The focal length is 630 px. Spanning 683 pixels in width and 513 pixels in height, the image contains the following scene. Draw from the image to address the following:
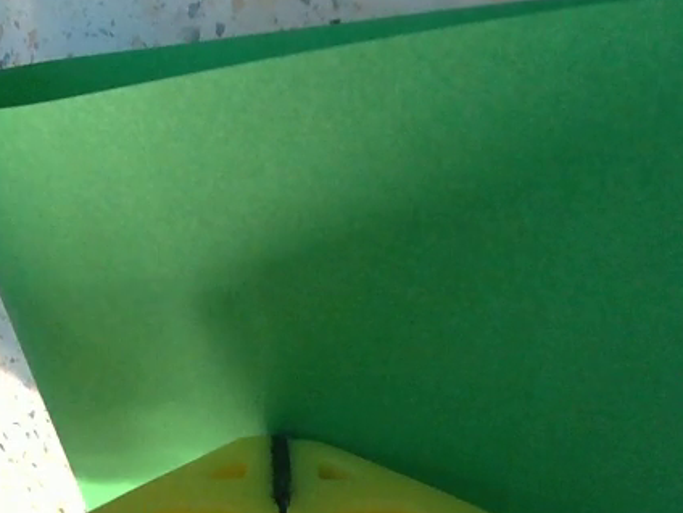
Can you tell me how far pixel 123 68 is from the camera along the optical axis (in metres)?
0.085

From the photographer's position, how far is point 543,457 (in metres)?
0.074

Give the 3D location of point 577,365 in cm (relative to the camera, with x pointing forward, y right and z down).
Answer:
(6.9, 2.5, 1.1)

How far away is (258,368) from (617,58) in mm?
59

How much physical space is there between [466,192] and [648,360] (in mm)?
24

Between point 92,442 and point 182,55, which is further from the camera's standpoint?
point 92,442

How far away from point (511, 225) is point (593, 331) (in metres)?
0.014

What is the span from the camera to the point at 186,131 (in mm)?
80

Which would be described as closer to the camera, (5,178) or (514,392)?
(514,392)

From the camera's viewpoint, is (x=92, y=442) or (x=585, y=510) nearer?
(x=585, y=510)

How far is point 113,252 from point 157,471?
0.041 m

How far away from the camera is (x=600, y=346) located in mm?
67

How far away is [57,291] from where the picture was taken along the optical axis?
0.102 metres

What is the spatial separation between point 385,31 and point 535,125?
1.8cm

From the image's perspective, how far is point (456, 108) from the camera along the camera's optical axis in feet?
0.216

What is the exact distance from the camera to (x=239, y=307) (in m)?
0.087

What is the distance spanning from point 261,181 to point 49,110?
0.036m

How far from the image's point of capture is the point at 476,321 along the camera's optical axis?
7.3cm

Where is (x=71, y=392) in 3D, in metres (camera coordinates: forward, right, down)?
(0.110, -0.049, 0.025)

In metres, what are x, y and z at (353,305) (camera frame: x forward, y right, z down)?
(0.080, 0.001, 0.006)

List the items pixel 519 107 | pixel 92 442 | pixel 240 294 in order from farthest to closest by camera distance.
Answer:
pixel 92 442 > pixel 240 294 > pixel 519 107

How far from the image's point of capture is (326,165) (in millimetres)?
74

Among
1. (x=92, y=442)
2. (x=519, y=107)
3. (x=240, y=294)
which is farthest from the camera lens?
(x=92, y=442)
